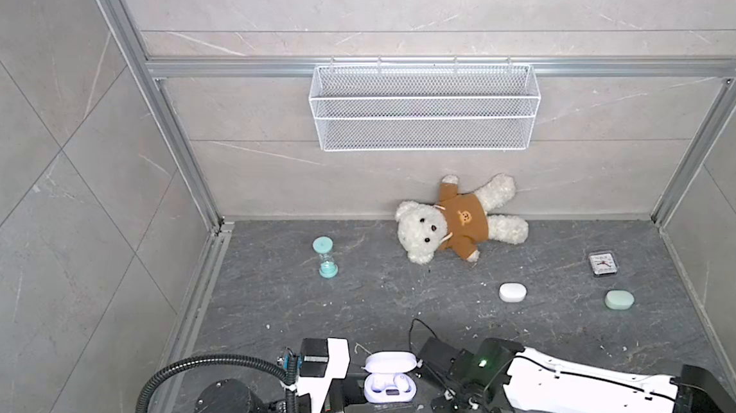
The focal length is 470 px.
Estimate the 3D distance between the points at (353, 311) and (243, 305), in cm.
25.1
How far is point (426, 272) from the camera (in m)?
1.125
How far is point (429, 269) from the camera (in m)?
1.128
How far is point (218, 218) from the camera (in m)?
1.249
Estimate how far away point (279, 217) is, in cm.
125.7
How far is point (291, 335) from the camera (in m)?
1.015
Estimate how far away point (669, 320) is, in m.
1.043
